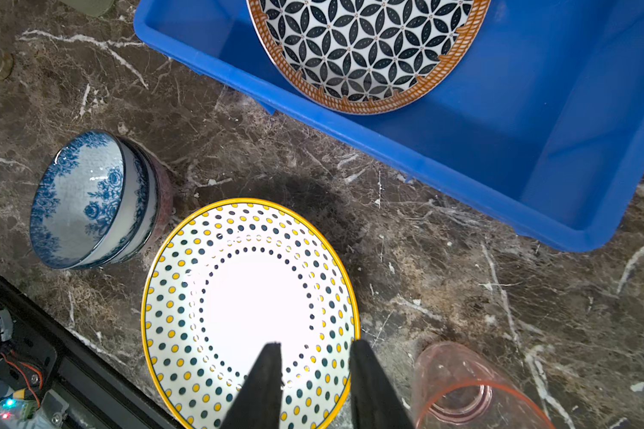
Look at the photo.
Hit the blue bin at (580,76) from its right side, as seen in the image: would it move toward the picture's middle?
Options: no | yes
yes
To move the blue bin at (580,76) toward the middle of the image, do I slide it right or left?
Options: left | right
left
